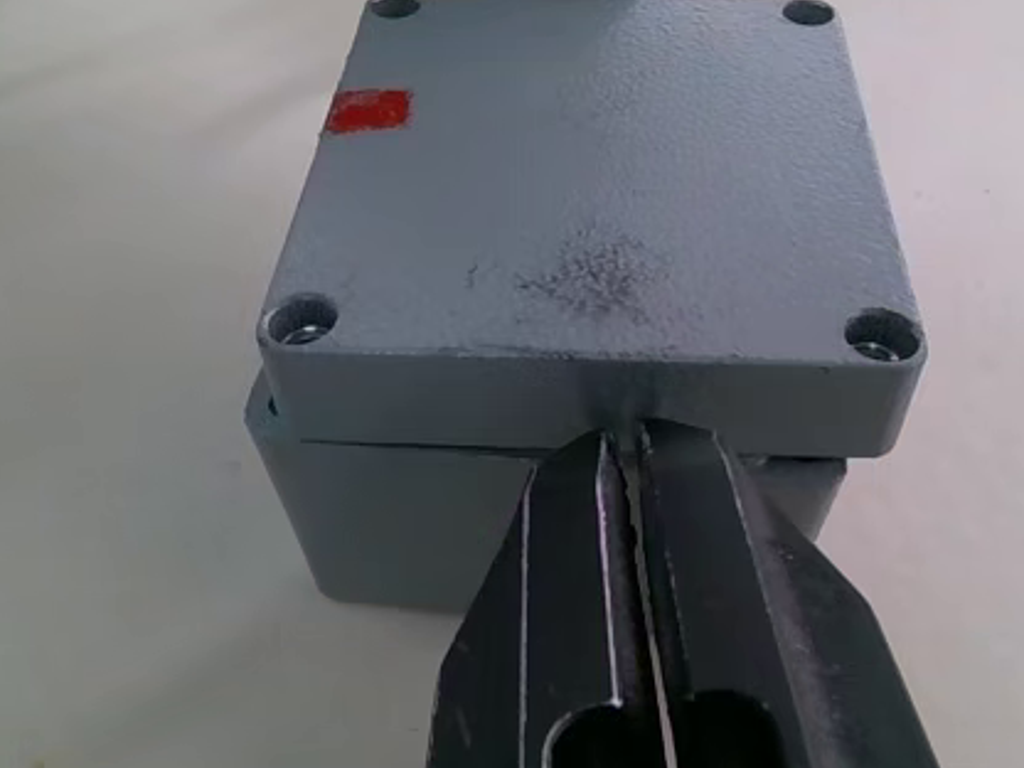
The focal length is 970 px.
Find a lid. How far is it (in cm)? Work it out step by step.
Location: (594, 205)
Endpoints: (296, 215), (894, 229)
Span in pixels = sqrt((894 - 296)**2 + (229 - 215)**2) = 598 px
True span ~ 6.7 cm
Depth = focal length * true span / span in pixels = 970 * 6.7 / 598 = 10.9 cm
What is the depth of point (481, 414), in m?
0.10
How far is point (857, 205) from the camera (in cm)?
10.9
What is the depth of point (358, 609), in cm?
13.2
